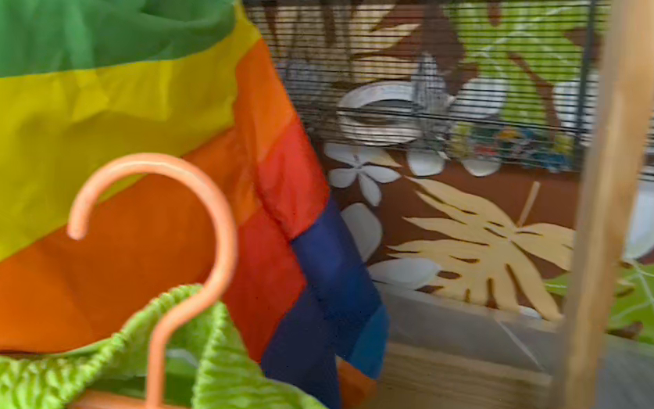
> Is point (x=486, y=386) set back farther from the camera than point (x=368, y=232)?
nope
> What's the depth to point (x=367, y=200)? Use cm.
Roughly 69.6cm from the viewpoint.
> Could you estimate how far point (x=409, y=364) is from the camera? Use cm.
Estimated at 57.8cm.
